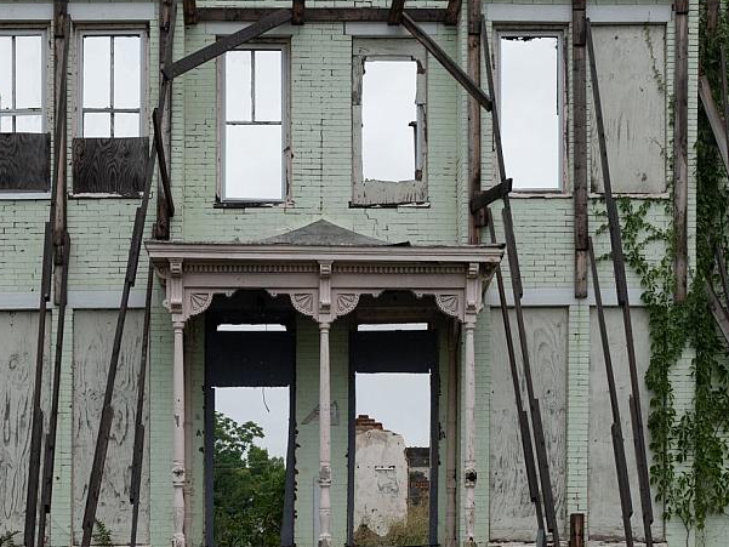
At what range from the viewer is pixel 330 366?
17.2m

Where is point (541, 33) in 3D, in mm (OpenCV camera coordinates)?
(2196, -2982, 17648)

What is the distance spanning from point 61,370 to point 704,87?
8.55 metres

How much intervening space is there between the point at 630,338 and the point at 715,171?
325cm

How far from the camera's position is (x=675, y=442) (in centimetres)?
1700

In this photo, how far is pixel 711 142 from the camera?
1761 cm

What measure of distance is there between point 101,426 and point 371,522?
21.8 feet

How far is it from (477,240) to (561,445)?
8.73 ft

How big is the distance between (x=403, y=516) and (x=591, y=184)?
591 centimetres

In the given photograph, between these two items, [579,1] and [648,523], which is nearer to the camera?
[648,523]

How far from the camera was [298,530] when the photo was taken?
16847mm

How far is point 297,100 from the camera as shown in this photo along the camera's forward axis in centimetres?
1735

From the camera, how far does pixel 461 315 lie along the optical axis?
1577cm

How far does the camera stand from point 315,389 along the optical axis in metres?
17.0

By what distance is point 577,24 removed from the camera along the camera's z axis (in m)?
17.4

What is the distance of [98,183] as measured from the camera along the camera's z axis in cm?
1695

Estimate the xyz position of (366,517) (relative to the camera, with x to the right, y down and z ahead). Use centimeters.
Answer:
(4, 353, 2025)

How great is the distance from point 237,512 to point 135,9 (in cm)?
626

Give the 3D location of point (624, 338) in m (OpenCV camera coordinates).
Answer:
(3.16, 0.80, 17.24)
